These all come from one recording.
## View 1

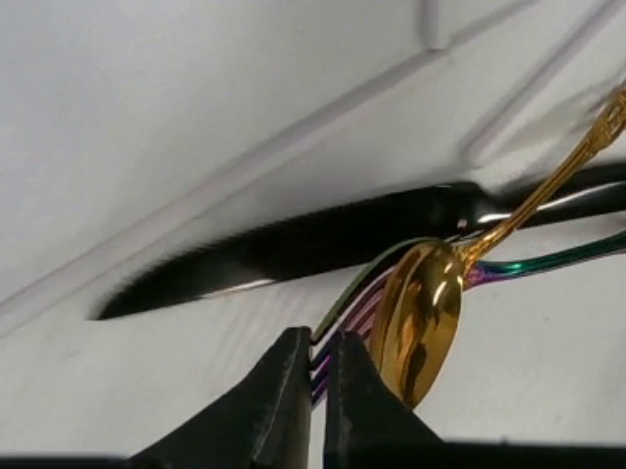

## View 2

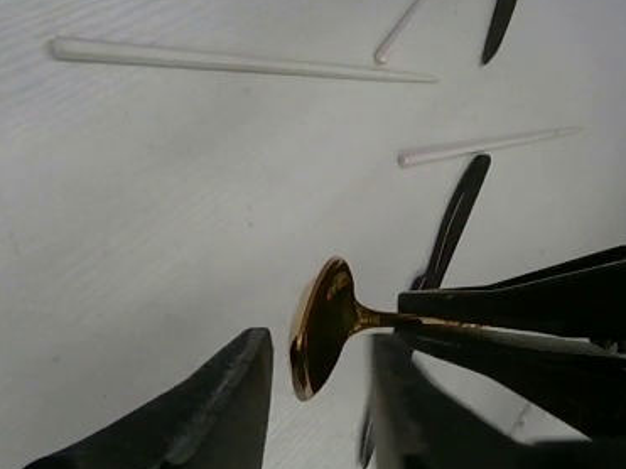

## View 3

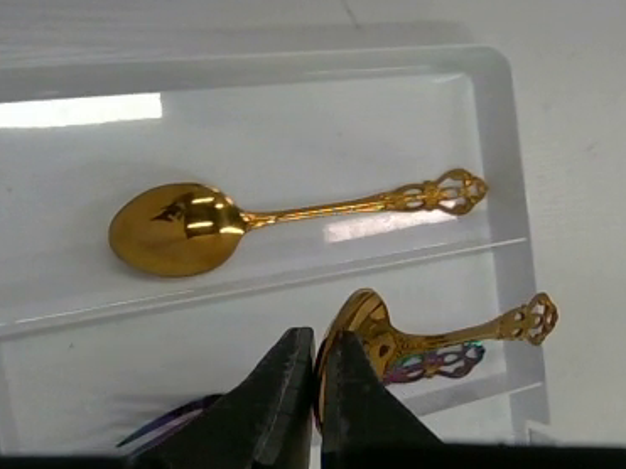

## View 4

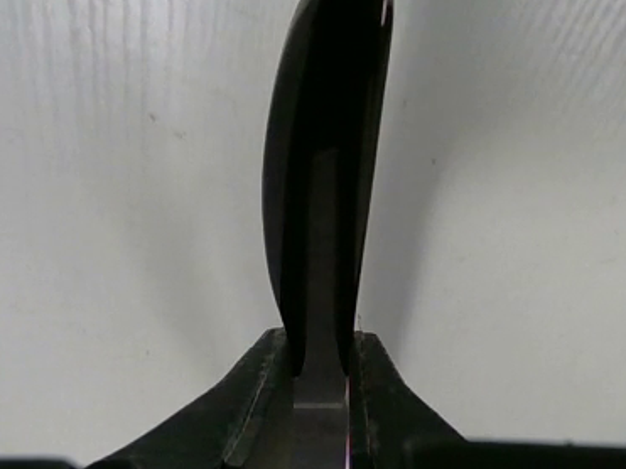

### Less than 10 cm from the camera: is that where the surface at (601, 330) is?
No

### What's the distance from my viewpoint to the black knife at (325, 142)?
9.4 cm

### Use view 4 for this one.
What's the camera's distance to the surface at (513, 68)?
15.7 cm

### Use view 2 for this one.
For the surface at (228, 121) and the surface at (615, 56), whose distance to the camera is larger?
The surface at (615, 56)

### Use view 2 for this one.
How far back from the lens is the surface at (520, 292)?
16.7 cm

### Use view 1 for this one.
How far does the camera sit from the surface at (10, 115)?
15.9 cm

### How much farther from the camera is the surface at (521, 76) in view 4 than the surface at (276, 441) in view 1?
6.5 cm

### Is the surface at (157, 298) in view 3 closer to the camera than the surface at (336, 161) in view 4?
No

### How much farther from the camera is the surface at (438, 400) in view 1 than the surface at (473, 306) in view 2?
4.6 cm

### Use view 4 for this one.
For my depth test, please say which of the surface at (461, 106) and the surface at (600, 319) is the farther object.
The surface at (600, 319)

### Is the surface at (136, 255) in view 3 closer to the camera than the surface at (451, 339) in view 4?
No

